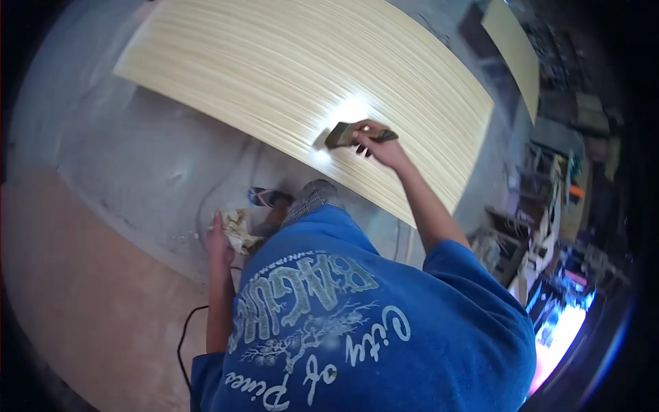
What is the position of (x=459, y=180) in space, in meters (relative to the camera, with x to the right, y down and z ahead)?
(0.591, -0.120, 0.748)

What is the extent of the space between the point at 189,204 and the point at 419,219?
1.397m

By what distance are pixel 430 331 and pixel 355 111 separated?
626 mm

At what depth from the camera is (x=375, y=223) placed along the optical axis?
1.538 m

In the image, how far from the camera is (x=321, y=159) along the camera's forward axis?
63.7 centimetres

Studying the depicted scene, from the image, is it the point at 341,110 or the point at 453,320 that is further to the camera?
the point at 341,110

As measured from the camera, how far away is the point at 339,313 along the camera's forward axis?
0.671ft

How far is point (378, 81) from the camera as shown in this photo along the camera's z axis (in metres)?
0.595

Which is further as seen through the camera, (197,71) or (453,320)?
(197,71)

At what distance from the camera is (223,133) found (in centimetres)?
125.8

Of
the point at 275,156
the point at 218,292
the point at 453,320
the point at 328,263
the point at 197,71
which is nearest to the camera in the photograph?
the point at 453,320

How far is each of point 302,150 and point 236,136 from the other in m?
0.877

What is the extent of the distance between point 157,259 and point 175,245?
22.3 centimetres

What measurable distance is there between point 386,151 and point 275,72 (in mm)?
434

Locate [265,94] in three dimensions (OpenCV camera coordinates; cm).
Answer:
(-16.8, -34.7, 55.5)

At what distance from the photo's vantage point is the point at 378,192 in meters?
0.689

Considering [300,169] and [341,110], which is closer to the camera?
[341,110]

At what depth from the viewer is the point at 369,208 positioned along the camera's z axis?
1495 millimetres

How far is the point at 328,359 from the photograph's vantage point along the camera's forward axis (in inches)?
6.27

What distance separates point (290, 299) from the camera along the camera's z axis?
0.801 ft

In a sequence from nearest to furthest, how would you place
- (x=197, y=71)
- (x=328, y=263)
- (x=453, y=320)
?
(x=453, y=320) < (x=328, y=263) < (x=197, y=71)

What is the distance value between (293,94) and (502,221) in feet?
7.863

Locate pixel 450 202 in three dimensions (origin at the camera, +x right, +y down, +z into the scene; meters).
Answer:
(0.549, -0.027, 0.768)
